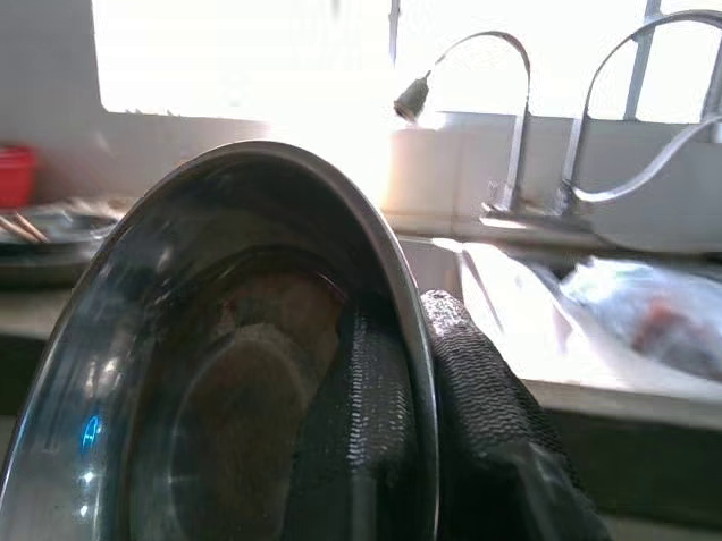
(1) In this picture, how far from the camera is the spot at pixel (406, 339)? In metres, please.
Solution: Roughly 0.072 metres from the viewpoint.
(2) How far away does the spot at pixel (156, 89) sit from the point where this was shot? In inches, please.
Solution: It's about 37.3 inches away.
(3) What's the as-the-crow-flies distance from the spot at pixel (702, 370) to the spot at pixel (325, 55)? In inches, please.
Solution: About 31.0 inches, straight-line.
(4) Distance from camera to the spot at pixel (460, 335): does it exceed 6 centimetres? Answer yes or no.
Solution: yes
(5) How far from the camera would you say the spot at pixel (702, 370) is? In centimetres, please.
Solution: The camera is 45.8 centimetres from the spot at pixel (702, 370).
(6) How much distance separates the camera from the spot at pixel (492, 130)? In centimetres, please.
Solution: It's 82.7 centimetres away.
